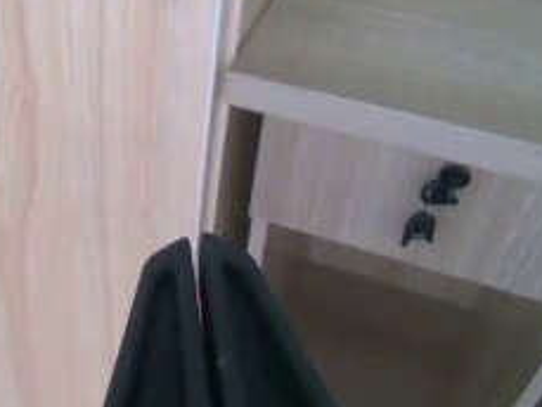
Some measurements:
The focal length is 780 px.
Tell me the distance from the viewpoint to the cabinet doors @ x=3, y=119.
Its depth is about 578 mm.

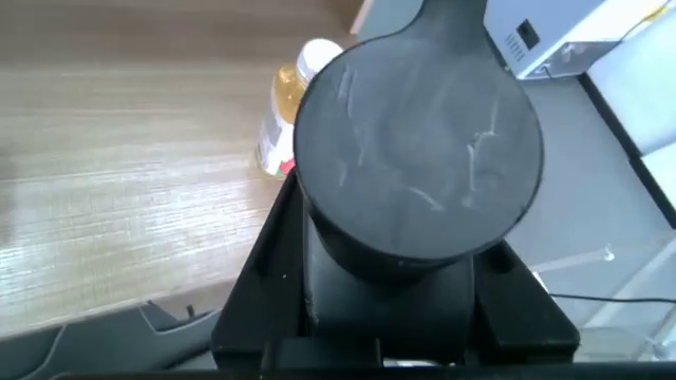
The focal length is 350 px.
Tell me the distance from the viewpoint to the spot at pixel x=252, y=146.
Its depth is about 441 mm.

